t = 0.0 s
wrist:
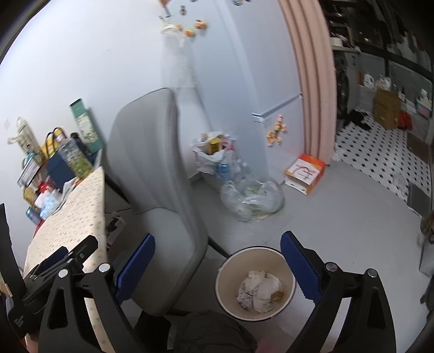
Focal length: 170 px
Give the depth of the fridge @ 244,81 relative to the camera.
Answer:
Approximately 660mm
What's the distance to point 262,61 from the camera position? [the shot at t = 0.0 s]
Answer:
Approximately 599mm
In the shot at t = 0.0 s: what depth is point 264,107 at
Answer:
Approximately 731mm
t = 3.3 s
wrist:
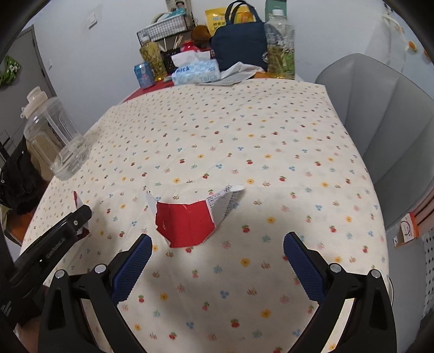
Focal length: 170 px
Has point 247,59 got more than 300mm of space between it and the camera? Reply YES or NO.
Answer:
YES
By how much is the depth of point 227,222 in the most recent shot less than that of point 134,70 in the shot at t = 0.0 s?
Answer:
597mm
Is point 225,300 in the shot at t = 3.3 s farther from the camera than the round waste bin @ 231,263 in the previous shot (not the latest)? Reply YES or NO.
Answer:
NO
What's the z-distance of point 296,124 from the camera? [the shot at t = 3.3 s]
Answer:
Approximately 239mm
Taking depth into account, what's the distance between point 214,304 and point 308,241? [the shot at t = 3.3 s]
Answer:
Approximately 101mm
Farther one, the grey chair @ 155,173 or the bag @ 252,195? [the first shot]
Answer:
The bag
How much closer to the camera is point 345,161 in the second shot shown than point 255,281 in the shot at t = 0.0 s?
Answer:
397mm
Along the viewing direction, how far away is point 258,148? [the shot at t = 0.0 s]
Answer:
Approximately 925mm
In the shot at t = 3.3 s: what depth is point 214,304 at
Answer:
Approximately 113mm
